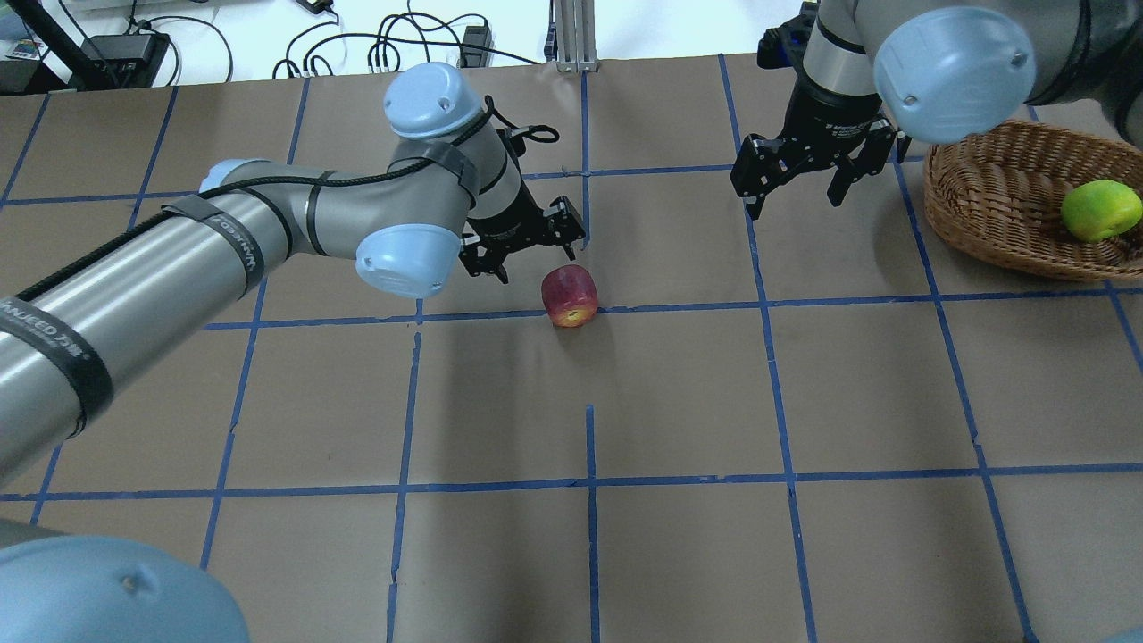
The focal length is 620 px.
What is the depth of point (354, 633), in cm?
72.7
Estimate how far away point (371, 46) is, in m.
1.20
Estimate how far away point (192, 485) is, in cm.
81.3
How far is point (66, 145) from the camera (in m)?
1.08
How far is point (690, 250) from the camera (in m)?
0.91
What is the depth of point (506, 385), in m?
0.84
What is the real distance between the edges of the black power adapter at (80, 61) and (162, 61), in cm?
13.9
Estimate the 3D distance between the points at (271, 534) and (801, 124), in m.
0.77
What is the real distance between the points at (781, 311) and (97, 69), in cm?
136.8
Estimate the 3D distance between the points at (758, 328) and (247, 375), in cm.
71.8
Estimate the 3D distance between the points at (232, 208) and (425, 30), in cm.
89.3
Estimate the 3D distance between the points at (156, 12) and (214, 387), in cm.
93.6
